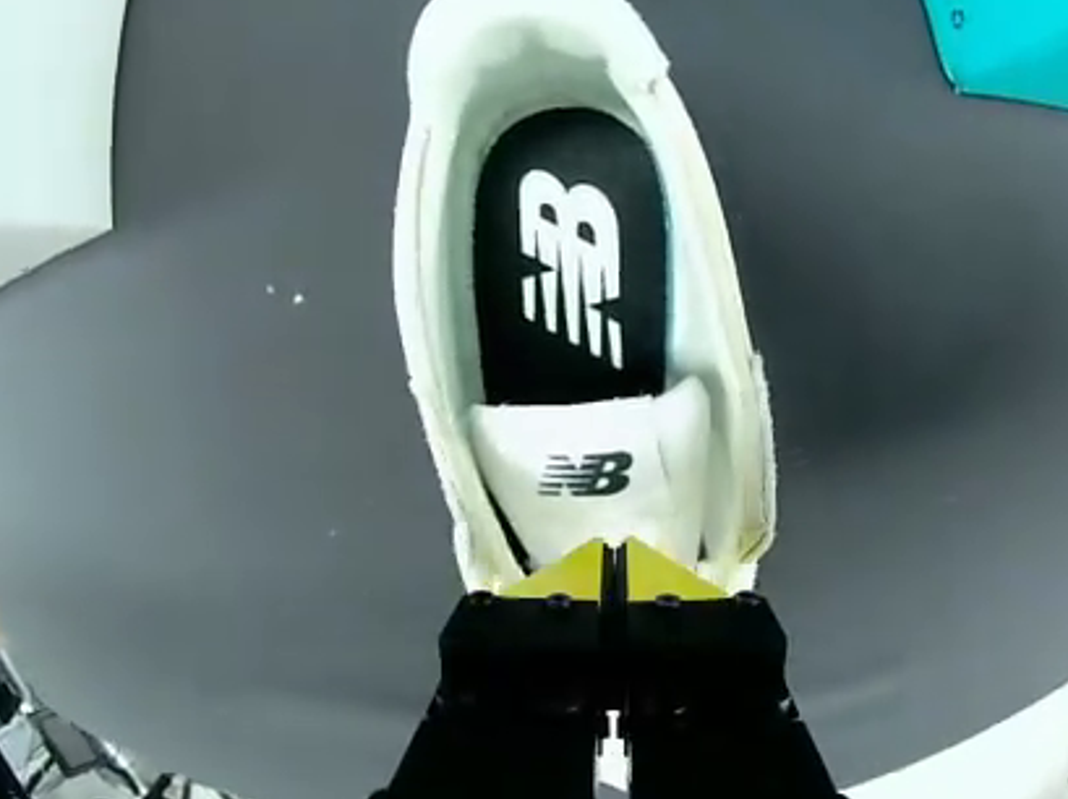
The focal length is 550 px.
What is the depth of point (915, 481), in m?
0.223
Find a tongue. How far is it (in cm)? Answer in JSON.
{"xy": [609, 471], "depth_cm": 12.3}
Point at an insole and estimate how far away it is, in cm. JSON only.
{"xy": [570, 199], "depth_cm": 15.8}
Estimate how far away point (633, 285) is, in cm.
16.2
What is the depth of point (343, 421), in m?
0.206
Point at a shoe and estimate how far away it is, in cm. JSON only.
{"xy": [581, 361], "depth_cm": 16.7}
